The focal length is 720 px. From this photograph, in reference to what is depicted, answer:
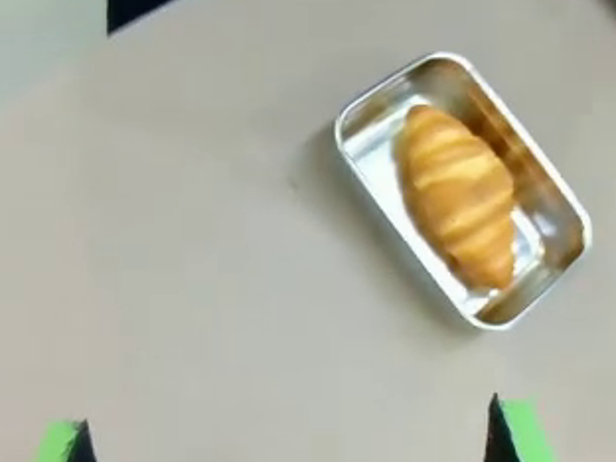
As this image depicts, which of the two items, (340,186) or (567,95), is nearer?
(340,186)

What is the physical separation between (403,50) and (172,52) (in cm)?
18.5

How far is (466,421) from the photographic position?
499 millimetres

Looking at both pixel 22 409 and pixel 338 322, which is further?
pixel 338 322

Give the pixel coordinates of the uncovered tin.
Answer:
(538,265)

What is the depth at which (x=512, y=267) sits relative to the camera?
51.6cm

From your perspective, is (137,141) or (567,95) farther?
(567,95)

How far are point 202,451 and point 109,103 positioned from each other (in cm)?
25.2

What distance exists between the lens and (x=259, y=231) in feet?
1.641

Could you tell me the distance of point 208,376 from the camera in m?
0.466

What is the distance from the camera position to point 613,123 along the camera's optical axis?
598mm

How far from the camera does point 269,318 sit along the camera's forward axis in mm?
486

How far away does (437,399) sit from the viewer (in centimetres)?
49.8

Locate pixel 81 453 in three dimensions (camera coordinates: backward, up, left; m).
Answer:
(-0.130, -0.043, 0.043)

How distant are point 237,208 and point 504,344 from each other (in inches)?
8.73

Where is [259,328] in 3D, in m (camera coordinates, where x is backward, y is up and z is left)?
(-0.483, -0.066, 0.033)

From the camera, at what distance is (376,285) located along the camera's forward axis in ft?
1.670

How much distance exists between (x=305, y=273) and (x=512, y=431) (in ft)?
1.234
